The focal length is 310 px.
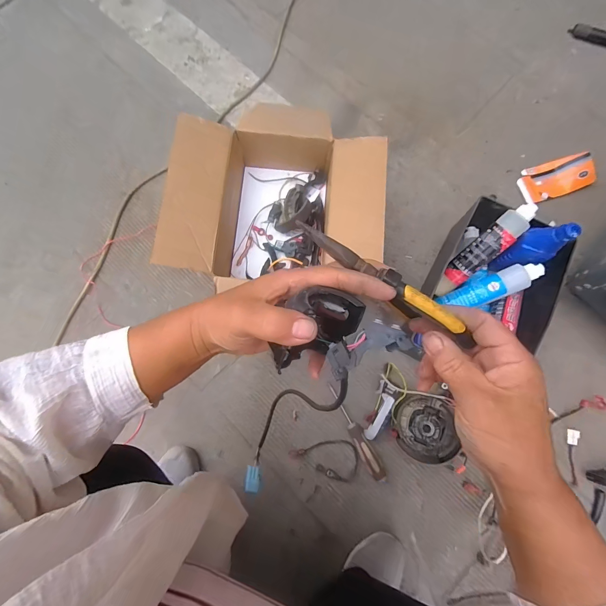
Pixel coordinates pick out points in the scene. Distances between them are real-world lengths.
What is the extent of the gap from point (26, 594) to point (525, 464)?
0.883ft

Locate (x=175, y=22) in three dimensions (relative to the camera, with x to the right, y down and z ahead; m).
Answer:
(-0.358, -0.789, 0.876)

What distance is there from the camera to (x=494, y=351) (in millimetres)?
232

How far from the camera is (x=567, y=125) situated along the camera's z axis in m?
0.771

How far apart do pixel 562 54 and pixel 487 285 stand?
2.450ft

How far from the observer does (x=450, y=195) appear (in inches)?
29.37

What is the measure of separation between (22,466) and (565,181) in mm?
1054

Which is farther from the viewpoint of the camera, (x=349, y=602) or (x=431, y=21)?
(x=431, y=21)

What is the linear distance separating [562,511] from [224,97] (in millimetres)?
983

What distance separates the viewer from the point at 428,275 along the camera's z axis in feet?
2.294

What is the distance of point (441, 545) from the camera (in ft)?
1.963

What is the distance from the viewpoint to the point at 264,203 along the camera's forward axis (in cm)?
72.2

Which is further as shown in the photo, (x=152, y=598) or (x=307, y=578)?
(x=307, y=578)

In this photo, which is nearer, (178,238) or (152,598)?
(152,598)

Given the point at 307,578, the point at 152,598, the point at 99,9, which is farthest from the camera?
the point at 99,9

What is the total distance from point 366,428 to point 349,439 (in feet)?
0.135

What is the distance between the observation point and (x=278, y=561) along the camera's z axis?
1.912ft

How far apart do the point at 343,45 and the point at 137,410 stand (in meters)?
1.041

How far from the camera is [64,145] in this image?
0.826 meters

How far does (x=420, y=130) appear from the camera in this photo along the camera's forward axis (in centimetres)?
78.3

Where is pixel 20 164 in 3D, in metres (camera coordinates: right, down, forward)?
(-0.739, -0.362, 0.814)

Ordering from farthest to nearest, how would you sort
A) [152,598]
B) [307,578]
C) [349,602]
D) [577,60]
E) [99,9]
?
[99,9]
[577,60]
[307,578]
[349,602]
[152,598]

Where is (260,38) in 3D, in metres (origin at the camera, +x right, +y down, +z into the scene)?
(-0.117, -0.734, 0.862)
